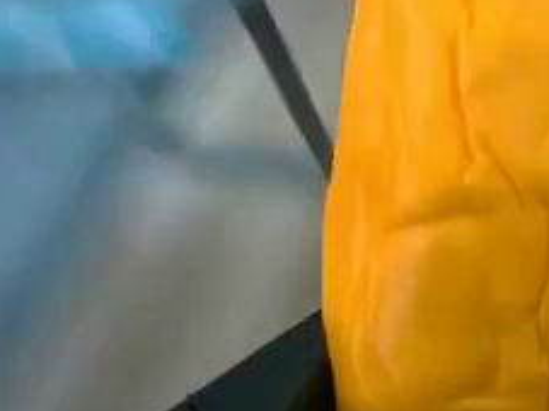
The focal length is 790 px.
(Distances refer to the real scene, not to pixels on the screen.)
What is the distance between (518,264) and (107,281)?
0.349 m

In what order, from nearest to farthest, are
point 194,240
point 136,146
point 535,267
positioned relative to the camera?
point 535,267, point 136,146, point 194,240

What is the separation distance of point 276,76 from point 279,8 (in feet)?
0.553

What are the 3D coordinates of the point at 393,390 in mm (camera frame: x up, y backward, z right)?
(-18, -75, 11)

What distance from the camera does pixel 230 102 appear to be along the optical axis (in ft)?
1.456

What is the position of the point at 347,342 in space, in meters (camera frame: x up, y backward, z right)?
(-0.014, -0.083, 0.008)

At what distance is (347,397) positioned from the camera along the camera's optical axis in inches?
3.20

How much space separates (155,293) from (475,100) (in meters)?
0.328

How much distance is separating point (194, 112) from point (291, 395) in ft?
1.243

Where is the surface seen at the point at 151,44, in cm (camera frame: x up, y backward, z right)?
(5.1, -26.1, -3.7)

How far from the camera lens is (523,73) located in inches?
2.81

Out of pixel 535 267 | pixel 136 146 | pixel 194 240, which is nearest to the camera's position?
pixel 535 267

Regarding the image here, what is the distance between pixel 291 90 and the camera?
0.330 meters

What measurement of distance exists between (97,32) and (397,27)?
207 millimetres

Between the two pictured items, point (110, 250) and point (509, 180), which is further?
point (110, 250)

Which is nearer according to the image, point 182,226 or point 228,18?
point 228,18

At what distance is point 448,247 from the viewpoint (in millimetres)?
72

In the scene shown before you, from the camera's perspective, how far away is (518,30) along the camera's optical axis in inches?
2.84

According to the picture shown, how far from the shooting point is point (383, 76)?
3.27 inches

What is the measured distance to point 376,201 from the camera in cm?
8.1

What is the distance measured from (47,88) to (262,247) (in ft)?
0.457

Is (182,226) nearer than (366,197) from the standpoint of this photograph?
No

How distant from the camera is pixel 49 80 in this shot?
0.913 ft
